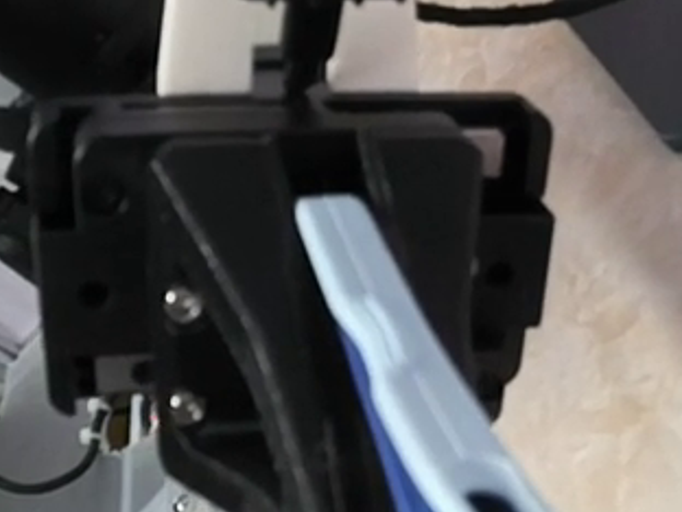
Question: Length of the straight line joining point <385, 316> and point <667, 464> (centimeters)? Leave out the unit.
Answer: 19.8

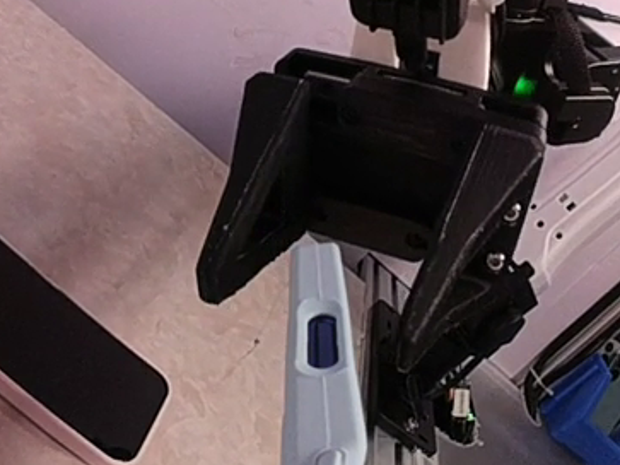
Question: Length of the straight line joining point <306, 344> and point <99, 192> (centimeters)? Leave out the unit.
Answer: 35.3

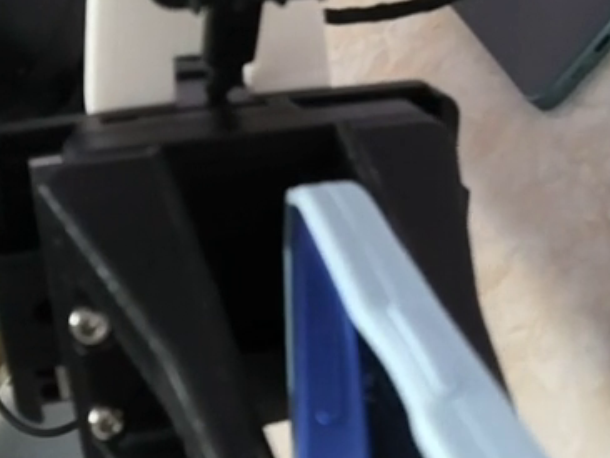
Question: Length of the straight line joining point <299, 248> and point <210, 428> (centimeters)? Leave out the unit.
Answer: 3.0

